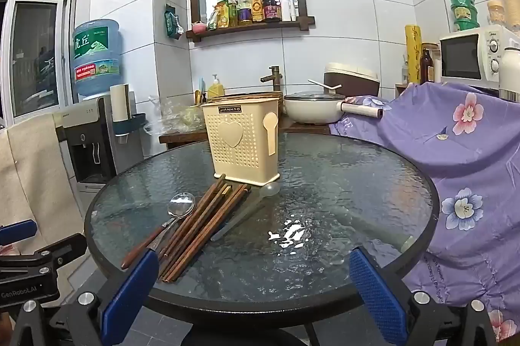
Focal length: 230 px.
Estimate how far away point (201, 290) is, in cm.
21.5
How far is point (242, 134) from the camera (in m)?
0.413
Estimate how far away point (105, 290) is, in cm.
6.6
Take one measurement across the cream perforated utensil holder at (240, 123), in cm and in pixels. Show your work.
True span ≈ 13.8 cm
Edges: (208, 140), (277, 139)
Apparent span = √((277 − 208)² + (140 − 139)²) = 69 px
